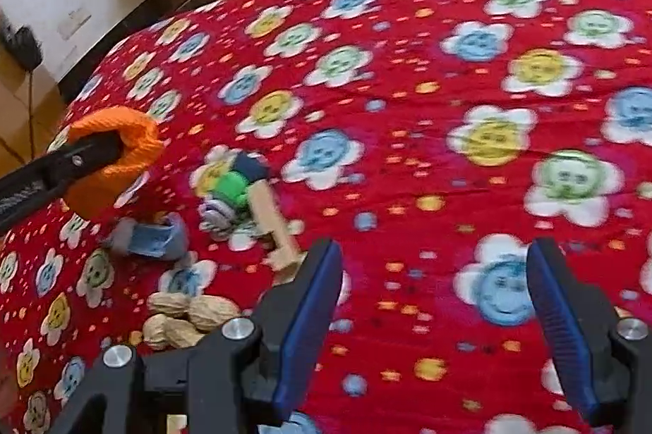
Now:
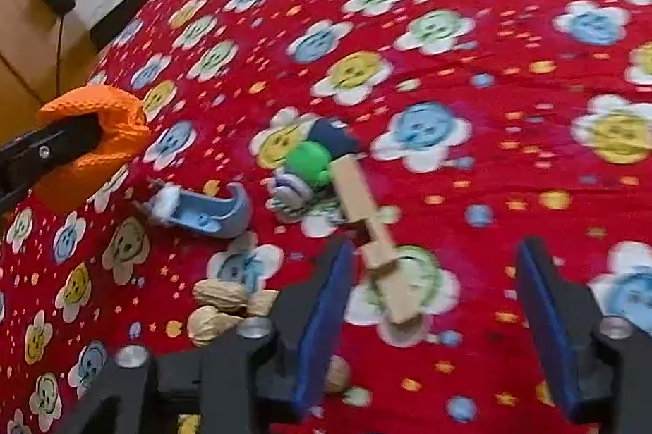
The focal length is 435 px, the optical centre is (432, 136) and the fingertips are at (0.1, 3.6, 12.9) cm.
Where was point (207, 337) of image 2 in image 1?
[158, 339]
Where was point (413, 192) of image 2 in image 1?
[313, 207]
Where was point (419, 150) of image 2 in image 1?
[320, 171]
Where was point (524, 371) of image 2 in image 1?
[404, 351]
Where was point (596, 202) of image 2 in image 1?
[466, 202]
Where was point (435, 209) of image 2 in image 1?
[330, 219]
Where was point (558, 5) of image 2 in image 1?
[447, 28]
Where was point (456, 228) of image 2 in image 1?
[347, 234]
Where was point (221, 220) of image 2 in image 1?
[165, 244]
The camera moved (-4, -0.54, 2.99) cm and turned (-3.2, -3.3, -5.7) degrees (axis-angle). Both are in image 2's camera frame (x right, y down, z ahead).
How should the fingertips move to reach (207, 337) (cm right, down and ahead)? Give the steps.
In image 1: (158, 339)
Lens distortion: too large to triangulate
Depth by eye: about 14.4 cm
Right of the camera: about -9.1 cm
Down from the camera: about 8.1 cm
Offset = (right, down, depth) - fingertips = (-9.1, 8.1, 14.4) - (0.1, 3.6, 12.9) = (-9.2, 4.5, 1.5) cm
Between the fingers? no
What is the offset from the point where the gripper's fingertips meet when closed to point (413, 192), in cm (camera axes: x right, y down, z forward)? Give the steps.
In image 1: (313, 207)
Lens distortion: small
With the camera's turn undone = (313, 207) rotated by (3.2, 3.3, 5.7) degrees = (335, 171)
Disparity in x = 335 - 413 = -78 px
Pixels from centre = 335 - 432 = -97 px
Depth = (focal length * move right - pixels from centre * move ahead) / disparity = (435 * (-4) - (-97) * 2.99) / (-78) = (-1740 - (-290.03)) / (-78) = -1449.97 / (-78) = 18.6 cm
Right of the camera = (x - centre x) * depth / focal length = (413 - 432) * 18.6 / 435 = -0.8 cm
Down from the camera = (y - centre y) * depth / focal length = (192 - 136) * 18.6 / 435 = 2.4 cm
Offset = (right, down, depth) - fingertips = (-0.8, 2.4, 18.6) - (0.1, 3.6, 12.9) = (-0.9, -1.2, 5.7) cm
Between the fingers? no
